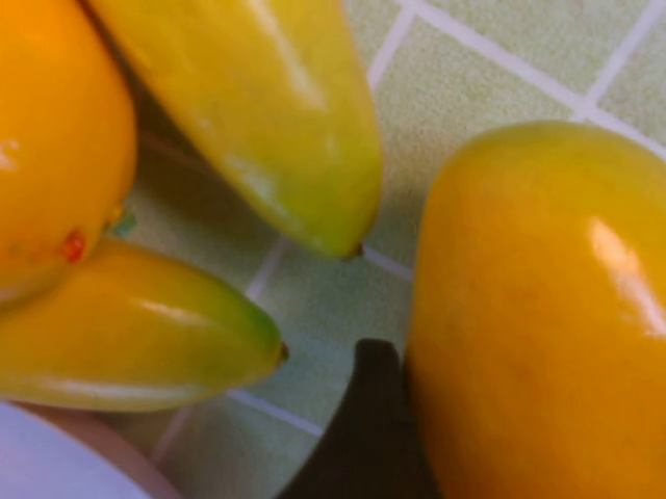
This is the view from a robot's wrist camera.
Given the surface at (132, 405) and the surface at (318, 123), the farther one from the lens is the surface at (132, 405).
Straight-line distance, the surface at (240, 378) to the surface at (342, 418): 5.0 cm.
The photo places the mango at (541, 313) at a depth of 8.1 cm.
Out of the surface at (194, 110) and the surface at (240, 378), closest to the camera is the surface at (194, 110).
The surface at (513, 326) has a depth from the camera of 8.3 cm.
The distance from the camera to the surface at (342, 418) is 8.2 cm.
